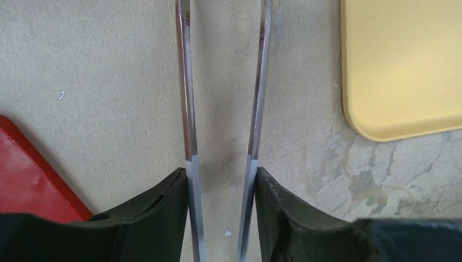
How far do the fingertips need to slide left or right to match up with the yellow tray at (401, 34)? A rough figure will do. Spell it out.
Right by fourteen centimetres
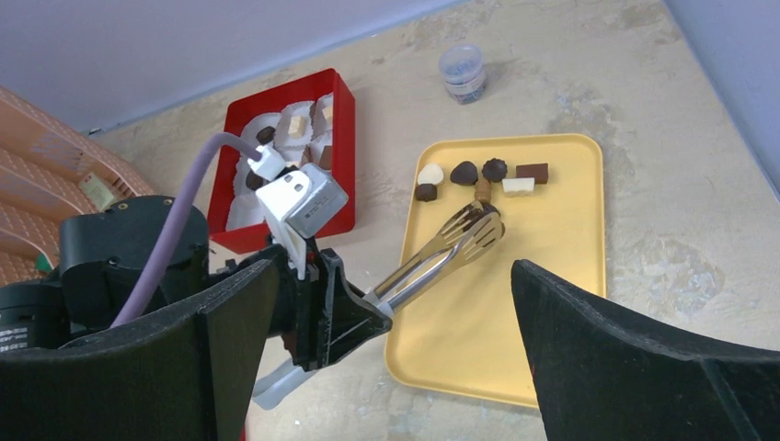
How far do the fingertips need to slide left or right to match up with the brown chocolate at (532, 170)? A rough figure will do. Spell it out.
Right by sixteen centimetres
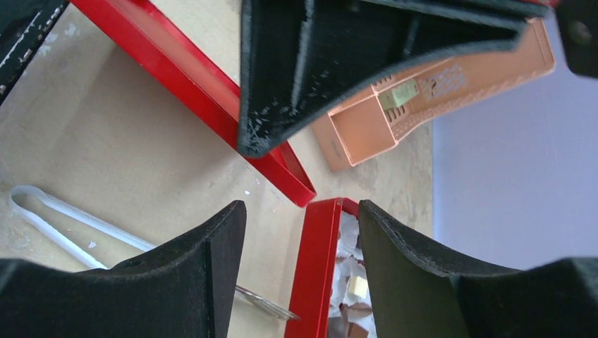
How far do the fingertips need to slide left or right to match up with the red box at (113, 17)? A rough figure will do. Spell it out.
Left by eight centimetres
